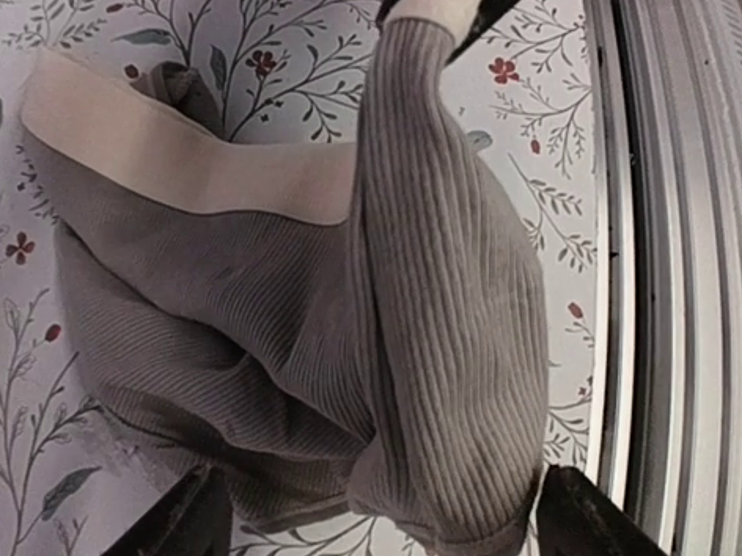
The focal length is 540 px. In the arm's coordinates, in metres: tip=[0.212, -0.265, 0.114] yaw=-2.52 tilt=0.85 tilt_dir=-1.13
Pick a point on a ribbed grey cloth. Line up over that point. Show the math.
Ribbed grey cloth: pixel (425, 377)
Spot straight below the gripper: (385, 496)
Gap right in the picture ≈ 0.002 m
Gap up in the picture ≈ 0.021 m
Picture right, in the arm's axes = (cos(yaw), sin(yaw)) = (cos(-2.52), sin(-2.52)) = (-0.813, -0.582)
Picture up, in the arm's axes = (-sin(yaw), cos(yaw)) = (0.582, -0.813)
Move = gap right × picture right + gap up × picture up = 0.002 × (-0.813, -0.582) + 0.021 × (0.582, -0.813) = (0.011, -0.018) m
New position = tip + move = (0.212, -0.265) + (0.011, -0.018) = (0.223, -0.283) m
Distance to move = √(0.011² + (-0.018)²) = 0.021 m
Lined up before moving (within 0.02 m)? 0.021 ≥ 0.02, so no
